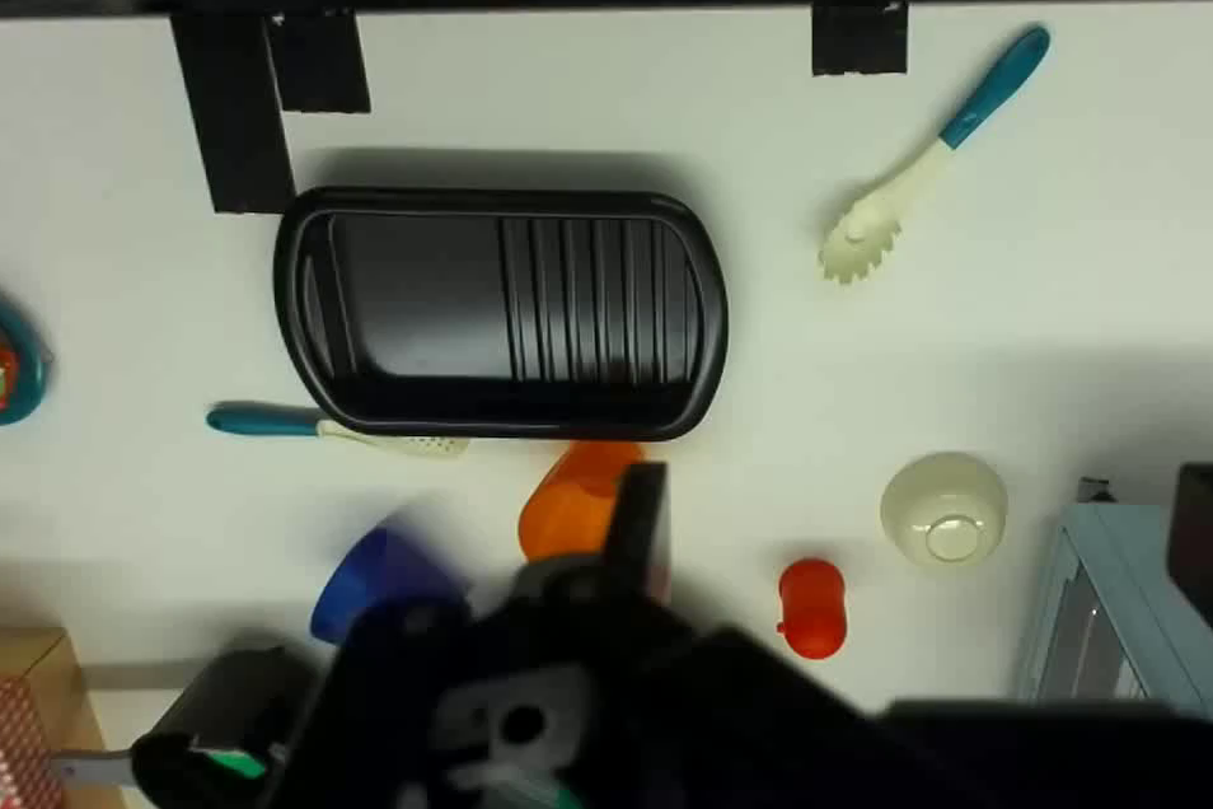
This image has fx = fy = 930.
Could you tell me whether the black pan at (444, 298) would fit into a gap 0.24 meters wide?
yes
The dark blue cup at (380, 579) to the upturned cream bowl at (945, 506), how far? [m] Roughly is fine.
approximately 0.36 meters
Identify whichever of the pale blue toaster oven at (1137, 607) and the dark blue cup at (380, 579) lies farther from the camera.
the dark blue cup
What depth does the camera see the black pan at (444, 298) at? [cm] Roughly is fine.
approximately 55 centimeters
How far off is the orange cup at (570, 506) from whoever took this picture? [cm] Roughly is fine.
approximately 53 centimeters
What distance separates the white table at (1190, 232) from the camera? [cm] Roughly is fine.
approximately 53 centimeters
